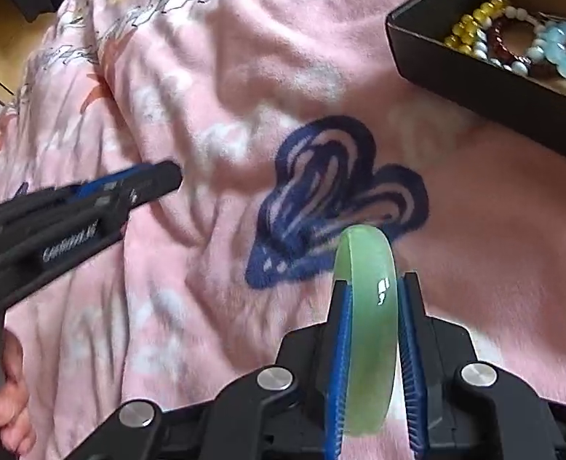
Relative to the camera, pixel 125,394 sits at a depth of 280 millimetres.
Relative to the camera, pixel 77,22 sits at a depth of 859 millimetres.
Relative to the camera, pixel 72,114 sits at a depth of 529 millimetres.
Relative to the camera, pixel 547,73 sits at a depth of 192 millimetres.
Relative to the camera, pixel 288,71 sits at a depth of 297 millimetres.
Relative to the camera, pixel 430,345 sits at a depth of 88 millimetres.
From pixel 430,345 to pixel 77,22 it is 1039 millimetres.
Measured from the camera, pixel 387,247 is 122 millimetres away.
